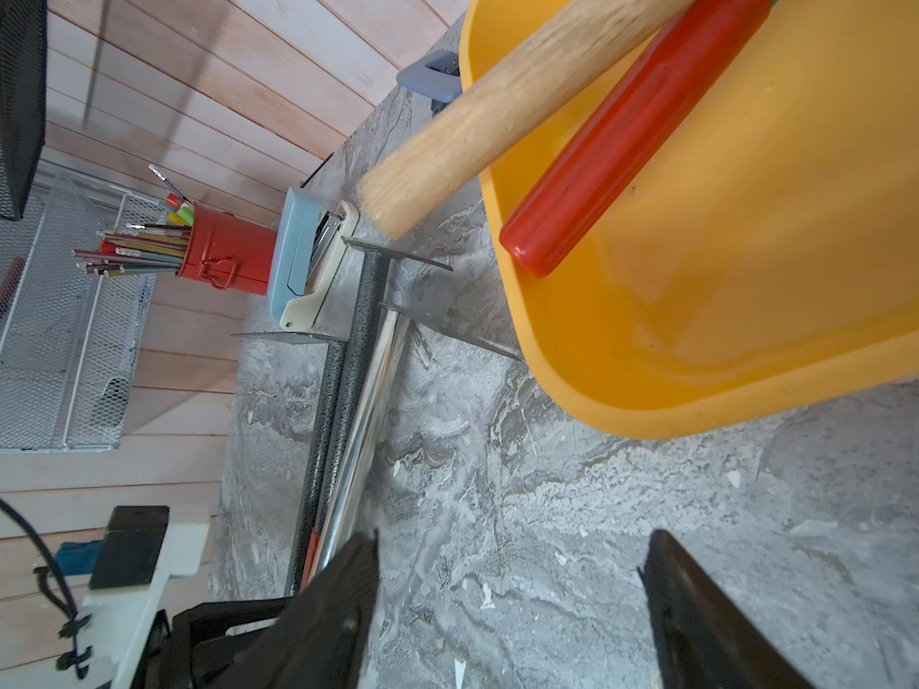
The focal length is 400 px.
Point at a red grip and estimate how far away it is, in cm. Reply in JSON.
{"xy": [682, 62], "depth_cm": 12.8}
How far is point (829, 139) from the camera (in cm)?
15.5
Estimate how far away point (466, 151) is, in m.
0.13
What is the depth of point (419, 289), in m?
0.34
